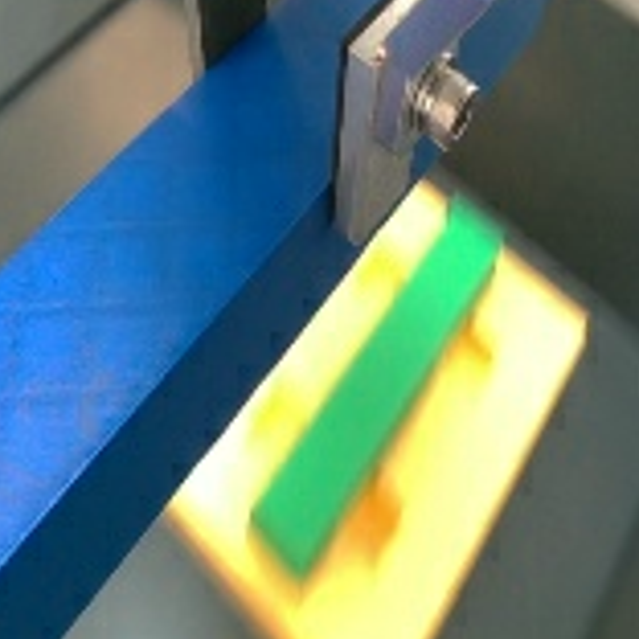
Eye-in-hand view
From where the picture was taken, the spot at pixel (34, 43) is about 539 mm away.
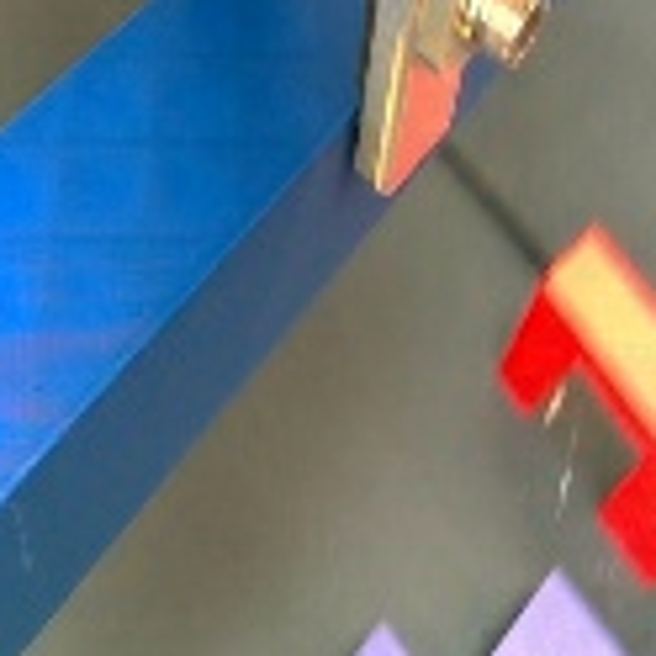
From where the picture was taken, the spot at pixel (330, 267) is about 176 mm away.
